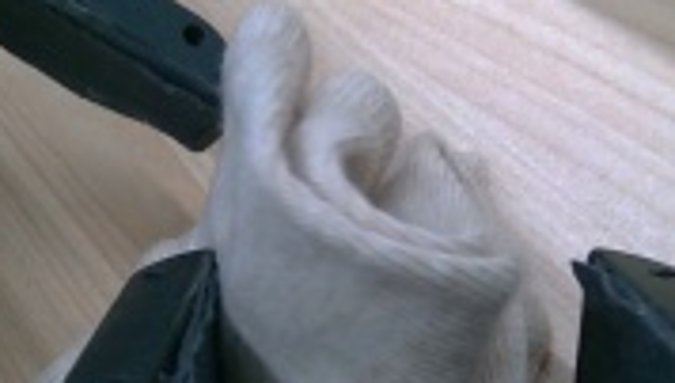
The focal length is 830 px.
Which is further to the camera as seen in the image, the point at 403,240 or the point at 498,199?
the point at 498,199

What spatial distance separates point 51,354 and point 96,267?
1.7 centimetres

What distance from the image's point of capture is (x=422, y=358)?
74 millimetres

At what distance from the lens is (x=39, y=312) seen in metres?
0.142

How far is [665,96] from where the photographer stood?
133mm

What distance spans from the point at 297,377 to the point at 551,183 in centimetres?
6.7

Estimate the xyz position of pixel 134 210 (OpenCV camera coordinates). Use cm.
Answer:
(-3.7, 0.4, 14.8)

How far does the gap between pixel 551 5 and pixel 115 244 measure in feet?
0.287

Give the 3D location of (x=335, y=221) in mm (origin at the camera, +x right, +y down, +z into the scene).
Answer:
(0, 3, 75)

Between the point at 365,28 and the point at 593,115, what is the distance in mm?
46

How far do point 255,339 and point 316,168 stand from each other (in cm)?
1.8

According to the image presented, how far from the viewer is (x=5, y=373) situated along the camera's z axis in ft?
0.449

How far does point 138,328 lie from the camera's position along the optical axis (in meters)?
0.070

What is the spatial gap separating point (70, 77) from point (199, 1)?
0.056m

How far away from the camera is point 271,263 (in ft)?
0.255

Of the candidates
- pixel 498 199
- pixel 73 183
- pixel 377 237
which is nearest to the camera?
pixel 377 237

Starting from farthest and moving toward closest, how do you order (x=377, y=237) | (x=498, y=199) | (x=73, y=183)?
(x=73, y=183)
(x=498, y=199)
(x=377, y=237)

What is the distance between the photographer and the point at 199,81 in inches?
4.40

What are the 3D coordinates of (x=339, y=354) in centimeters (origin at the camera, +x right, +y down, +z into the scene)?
(0.0, 1.5, 7.6)

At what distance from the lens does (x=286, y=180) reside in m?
0.079

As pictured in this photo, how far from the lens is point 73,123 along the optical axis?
163 millimetres

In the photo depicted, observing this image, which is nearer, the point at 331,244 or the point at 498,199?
the point at 331,244

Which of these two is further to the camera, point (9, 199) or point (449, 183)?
point (9, 199)
